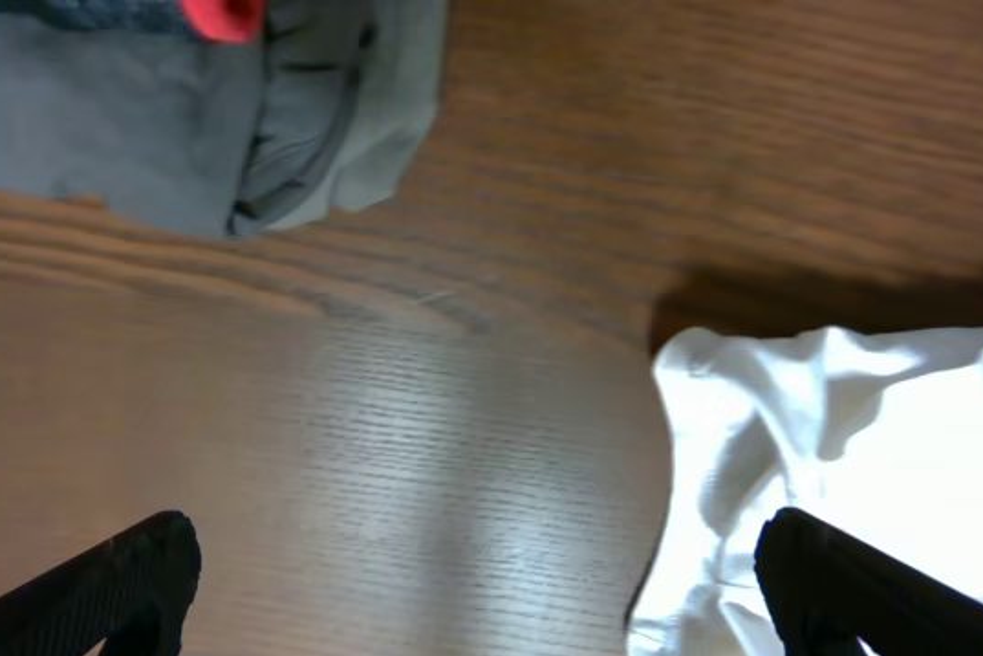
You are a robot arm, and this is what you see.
Input: Is the white garment seen at (888, 431) positioned less than 50 cm from the arm's fingertips? Yes or no?
Output: Yes.
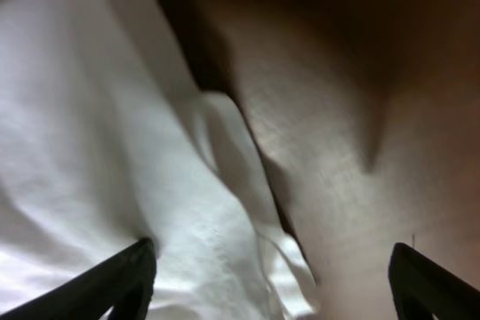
Input: Is the white garment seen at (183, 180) positioned less than 7.7 cm from the arm's fingertips? Yes or no?
Output: Yes.
